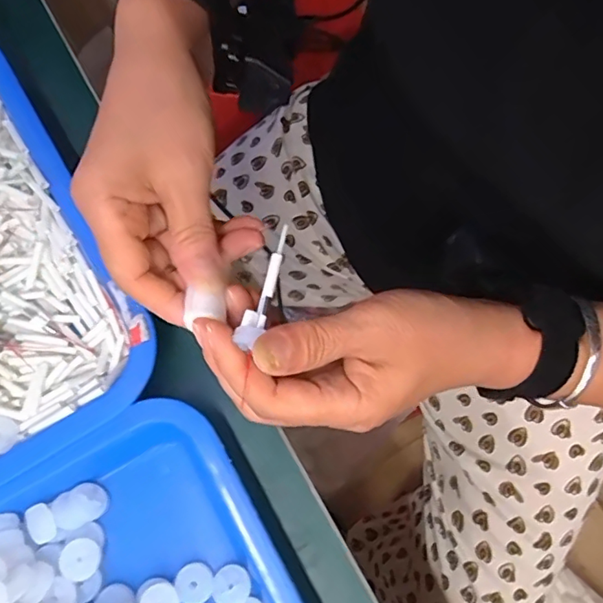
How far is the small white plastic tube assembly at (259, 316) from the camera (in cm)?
23.2
